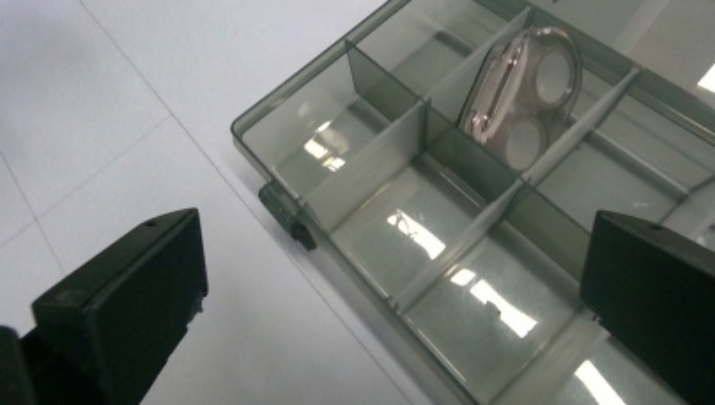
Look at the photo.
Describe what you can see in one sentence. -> A translucent grey plastic box with dividers sits on a white surface marked with thin lines, with a small object with two round openings in one of its sections and two black gripper fingers in the foreground.
What's the camera's distance to the compartment box seen at (476, 257)? -> 16.5 centimetres
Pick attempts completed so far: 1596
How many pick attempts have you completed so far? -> 1596 pick attempts
In this picture, how far from the camera is the spot at (707, 223)? -> 11.9 centimetres
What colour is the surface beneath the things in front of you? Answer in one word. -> White
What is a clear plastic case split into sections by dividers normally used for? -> Sorting and storing small items
What is the depth value of the spot at (657, 259)? -> 7.1 centimetres
